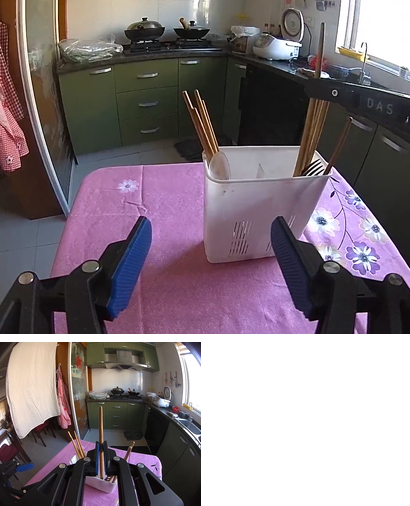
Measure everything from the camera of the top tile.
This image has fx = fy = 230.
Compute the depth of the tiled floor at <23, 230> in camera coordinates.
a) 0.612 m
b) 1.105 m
b
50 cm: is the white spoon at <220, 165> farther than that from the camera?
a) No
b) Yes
a
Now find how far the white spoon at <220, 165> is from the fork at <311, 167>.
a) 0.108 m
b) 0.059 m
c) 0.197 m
a
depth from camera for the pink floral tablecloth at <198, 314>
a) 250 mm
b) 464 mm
a
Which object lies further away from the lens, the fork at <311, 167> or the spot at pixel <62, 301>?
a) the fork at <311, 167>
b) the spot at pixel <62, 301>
a
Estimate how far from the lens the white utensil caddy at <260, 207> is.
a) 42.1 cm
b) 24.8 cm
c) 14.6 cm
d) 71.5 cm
b
